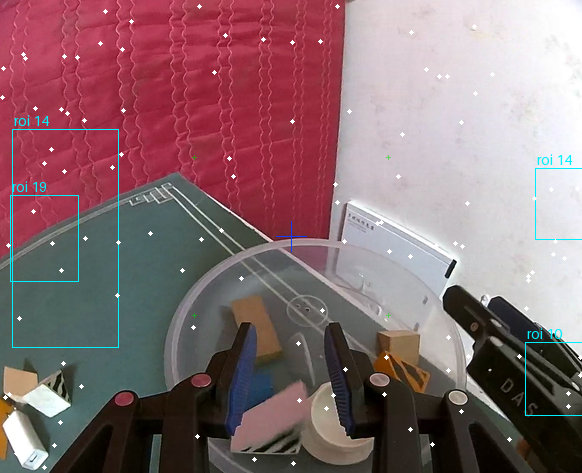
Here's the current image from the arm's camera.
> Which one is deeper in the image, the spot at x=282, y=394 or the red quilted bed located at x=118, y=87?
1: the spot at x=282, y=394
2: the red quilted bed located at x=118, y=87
2
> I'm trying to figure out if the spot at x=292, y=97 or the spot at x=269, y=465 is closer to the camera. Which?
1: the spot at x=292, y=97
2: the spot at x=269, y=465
2
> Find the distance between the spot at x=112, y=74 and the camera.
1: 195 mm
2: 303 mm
2
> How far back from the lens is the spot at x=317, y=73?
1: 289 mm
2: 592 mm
2
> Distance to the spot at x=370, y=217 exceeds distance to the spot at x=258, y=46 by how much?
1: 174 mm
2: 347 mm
2
